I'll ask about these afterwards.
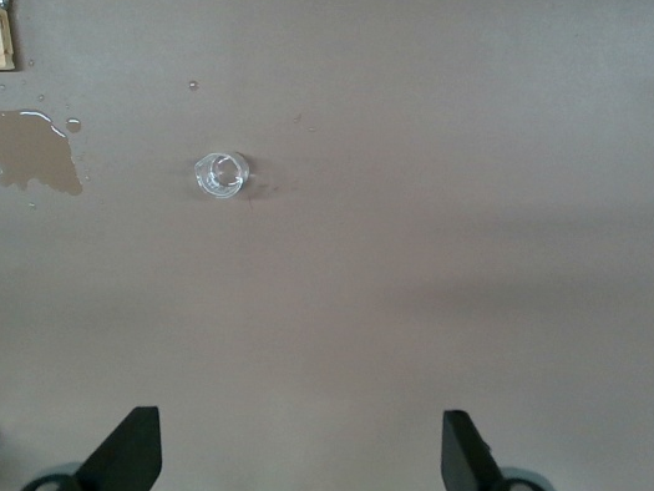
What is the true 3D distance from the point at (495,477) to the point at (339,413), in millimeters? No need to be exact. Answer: 576 millimetres
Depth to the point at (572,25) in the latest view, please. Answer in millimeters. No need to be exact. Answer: 533 millimetres
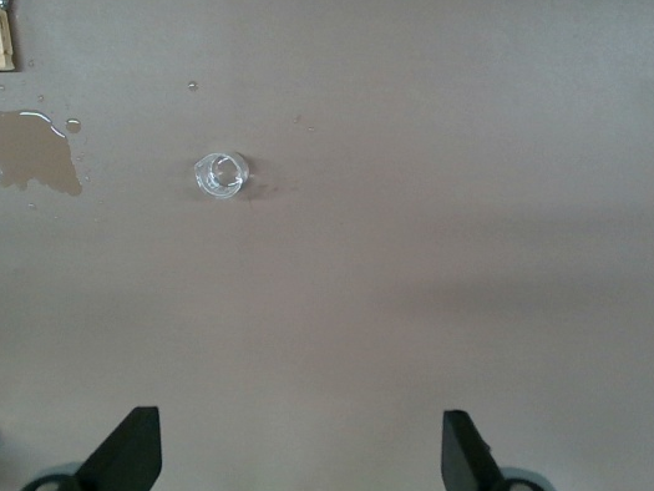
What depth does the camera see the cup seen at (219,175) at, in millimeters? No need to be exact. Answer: 574 millimetres
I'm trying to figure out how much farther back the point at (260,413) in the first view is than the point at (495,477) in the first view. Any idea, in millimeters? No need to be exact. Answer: 547 millimetres
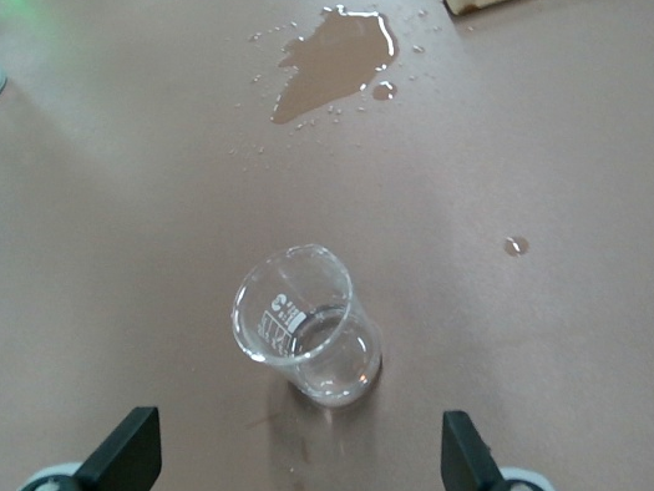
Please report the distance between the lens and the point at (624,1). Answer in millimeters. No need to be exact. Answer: 299 millimetres
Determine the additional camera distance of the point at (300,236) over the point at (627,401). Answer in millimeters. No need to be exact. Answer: 95 millimetres
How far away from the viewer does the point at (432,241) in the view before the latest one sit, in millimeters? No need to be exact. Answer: 599 millimetres
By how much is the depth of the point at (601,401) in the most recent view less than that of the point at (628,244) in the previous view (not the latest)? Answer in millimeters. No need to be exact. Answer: 416 millimetres
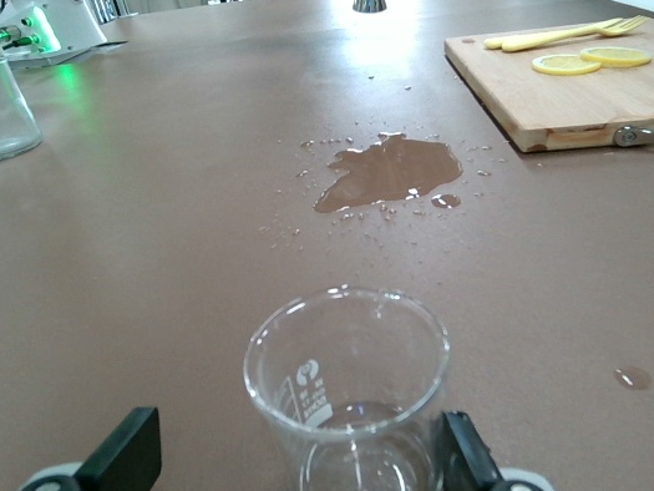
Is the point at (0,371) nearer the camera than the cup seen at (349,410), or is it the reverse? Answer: The cup seen at (349,410)
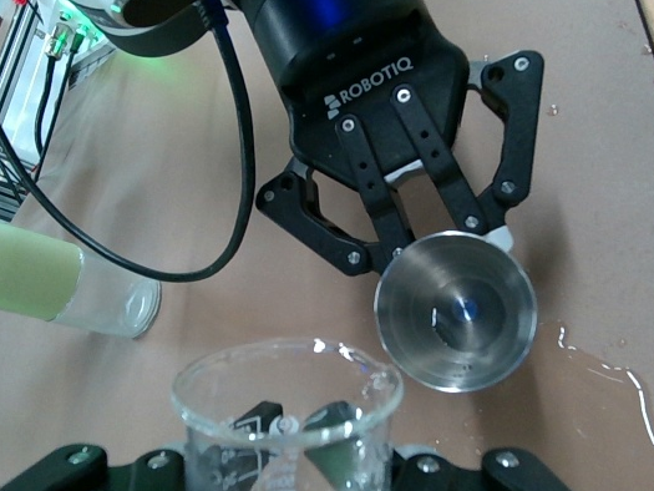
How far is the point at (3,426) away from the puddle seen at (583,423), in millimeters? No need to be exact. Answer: 668 millimetres
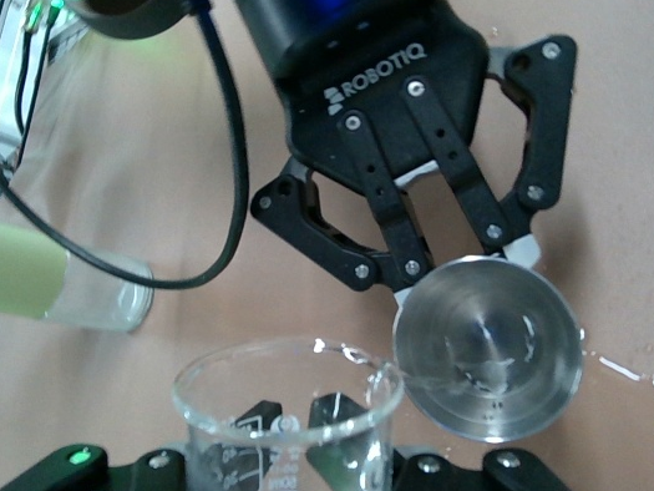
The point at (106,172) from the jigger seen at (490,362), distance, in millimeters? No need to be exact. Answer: 577 millimetres
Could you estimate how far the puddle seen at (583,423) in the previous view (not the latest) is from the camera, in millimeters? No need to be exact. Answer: 228 millimetres
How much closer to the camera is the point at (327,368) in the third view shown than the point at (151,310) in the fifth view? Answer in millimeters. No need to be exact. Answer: 268 millimetres
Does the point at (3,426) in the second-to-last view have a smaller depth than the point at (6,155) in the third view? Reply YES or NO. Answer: NO
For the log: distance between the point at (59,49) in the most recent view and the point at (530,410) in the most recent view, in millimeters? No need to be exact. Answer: 963 millimetres
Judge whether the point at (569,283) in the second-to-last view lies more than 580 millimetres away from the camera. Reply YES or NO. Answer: NO
